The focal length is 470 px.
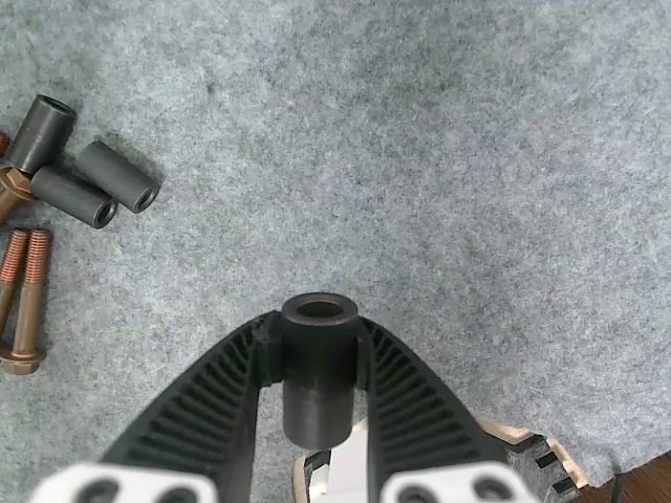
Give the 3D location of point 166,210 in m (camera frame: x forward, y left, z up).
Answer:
(0.236, 0.089, 0.021)

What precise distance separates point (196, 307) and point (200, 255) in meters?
0.028

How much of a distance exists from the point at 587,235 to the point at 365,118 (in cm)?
11.9

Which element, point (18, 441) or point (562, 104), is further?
point (18, 441)

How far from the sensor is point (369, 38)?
216 mm

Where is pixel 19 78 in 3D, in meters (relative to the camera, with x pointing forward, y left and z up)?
(0.229, 0.158, 0.084)

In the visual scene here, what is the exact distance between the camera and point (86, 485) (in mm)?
72

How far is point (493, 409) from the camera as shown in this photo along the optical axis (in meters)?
0.243

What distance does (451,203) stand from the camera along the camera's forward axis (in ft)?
0.743

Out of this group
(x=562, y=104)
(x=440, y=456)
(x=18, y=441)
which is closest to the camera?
(x=440, y=456)

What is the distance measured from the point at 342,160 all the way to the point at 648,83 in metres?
0.142

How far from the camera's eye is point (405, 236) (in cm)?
23.1

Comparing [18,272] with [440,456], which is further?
[18,272]

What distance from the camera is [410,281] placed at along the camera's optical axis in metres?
0.234

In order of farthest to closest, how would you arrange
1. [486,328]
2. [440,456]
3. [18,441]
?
[18,441] → [486,328] → [440,456]

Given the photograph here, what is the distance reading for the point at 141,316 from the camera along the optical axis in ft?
0.810

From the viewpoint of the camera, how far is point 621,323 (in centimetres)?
23.1

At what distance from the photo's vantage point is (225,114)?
0.740ft

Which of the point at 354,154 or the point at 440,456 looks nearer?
the point at 440,456

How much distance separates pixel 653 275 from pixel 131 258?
0.841 feet

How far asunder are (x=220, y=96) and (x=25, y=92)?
0.097 meters

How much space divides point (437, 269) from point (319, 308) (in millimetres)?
112

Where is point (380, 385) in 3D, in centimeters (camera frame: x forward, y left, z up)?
(10.5, -0.8, -3.0)
